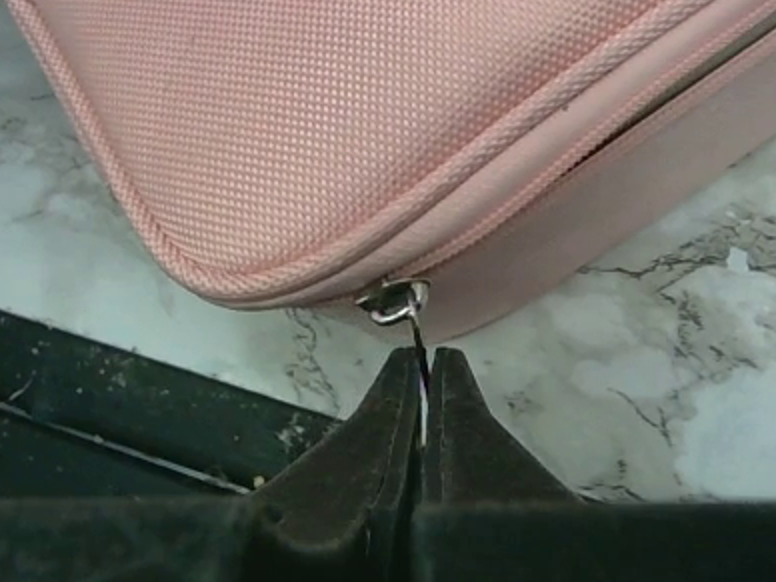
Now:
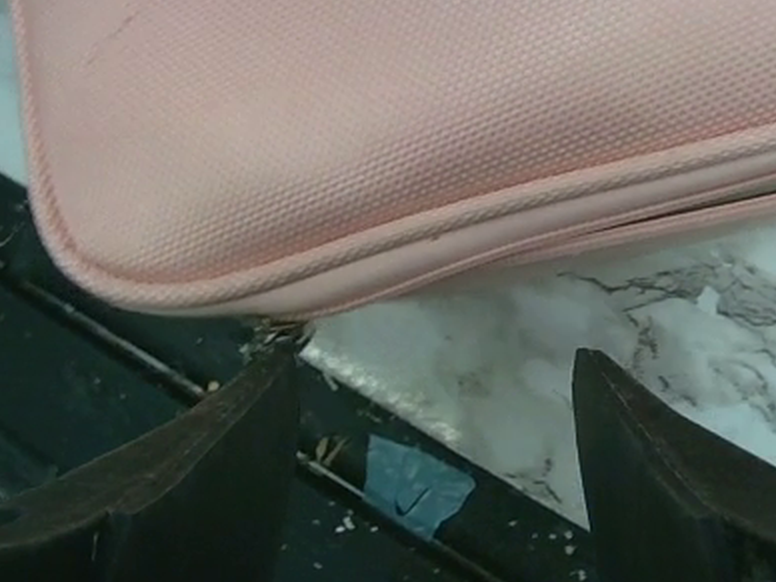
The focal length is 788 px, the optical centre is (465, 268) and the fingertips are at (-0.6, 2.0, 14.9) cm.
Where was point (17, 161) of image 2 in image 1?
[30, 297]
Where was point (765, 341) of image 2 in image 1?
out of view
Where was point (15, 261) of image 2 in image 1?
[36, 405]
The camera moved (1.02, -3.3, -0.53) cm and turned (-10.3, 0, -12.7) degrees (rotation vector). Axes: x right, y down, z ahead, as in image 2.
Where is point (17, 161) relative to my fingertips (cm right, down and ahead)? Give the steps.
Same point in image 1: (30, 297)
Lens distortion: small
Corrected for the turn = (30, 297) rotated by (10.3, 0, 12.7) degrees = (41, 57)
Parallax in y = 57 - 161 = -104 px
Pixels from centre = 57 - 268 = -211 px
Depth = (focal length × move down - pixels from centre × move ahead) / parallax = (788 × (-3.3) - (-211) × (-0.53)) / (-104) = (-2600.4 - 111.83) / (-104) = -2712.23 / (-104) = 26.1 cm
Right of the camera ≈ -15.0 cm
Down from the camera ≈ -3.6 cm
Offset = (right, down, depth) - fingertips = (-15.0, -3.6, 26.1) - (-0.6, 2.0, 14.9) = (-14.4, -5.6, 11.2) cm
Between the fingers? no
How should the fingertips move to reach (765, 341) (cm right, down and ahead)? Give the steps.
Same point in image 1: out of view, so can't triangulate
Estimated depth ≈ 21.4 cm
Right of the camera = (x - centre x) × depth / focal length = (765 - 465) × 21.4 / 788 = 8.1 cm
Down from the camera = (y - centre y) × depth / focal length = (341 - 268) × 21.4 / 788 = 2.0 cm
Offset = (right, down, depth) - fingertips = (8.1, 2.0, 21.4) - (-0.6, 2.0, 14.9) = (8.7, 0.0, 6.5) cm
Between the fingers? no
